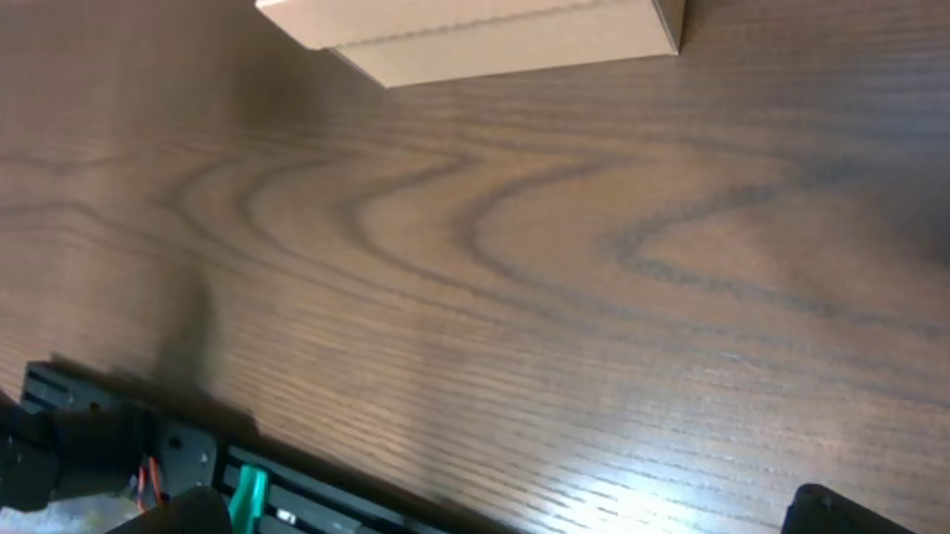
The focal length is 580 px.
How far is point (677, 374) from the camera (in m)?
0.276
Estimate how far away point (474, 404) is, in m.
0.327
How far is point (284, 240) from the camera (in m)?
0.416
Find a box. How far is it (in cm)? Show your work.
Position in the image: (415, 41)
Edge pixels: (302, 43), (679, 43)
Apparent span = 679 - 302 = 377 px
Real span ≈ 20.0 cm
Distance from the camera = focal length * real span / apparent span = 580 * 20.0 / 377 = 30.8 cm
